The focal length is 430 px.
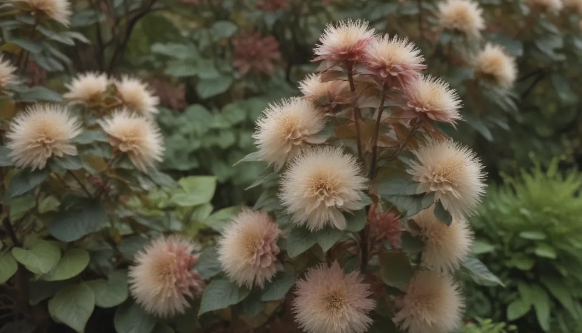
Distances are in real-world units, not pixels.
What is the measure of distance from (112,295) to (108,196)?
200 mm

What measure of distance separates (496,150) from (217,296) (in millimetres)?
1382

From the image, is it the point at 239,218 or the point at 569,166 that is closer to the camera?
the point at 239,218

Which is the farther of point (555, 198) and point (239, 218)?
point (555, 198)

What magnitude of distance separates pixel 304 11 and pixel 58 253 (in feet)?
4.00

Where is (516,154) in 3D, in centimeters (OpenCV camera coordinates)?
(86, -5, 164)

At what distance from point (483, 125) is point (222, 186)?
2.65 feet

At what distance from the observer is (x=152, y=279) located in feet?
2.46

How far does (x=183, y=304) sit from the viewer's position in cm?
78

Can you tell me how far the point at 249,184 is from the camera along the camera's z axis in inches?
50.1

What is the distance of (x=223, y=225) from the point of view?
2.80 feet

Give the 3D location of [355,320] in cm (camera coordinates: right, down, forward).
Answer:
(9, 21, 59)

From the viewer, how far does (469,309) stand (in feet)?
3.74

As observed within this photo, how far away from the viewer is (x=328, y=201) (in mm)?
576

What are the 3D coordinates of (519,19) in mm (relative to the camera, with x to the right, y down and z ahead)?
(779, -501, 1478)

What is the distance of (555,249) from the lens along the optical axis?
3.72ft

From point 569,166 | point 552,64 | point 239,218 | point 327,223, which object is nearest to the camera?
point 327,223

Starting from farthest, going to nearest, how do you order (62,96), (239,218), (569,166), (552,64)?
1. (569,166)
2. (552,64)
3. (62,96)
4. (239,218)

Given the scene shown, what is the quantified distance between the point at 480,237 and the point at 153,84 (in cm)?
117

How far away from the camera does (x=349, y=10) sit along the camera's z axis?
4.92ft

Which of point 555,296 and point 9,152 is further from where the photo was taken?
point 555,296

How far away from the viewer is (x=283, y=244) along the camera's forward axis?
689mm

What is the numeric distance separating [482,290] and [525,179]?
15.5 inches
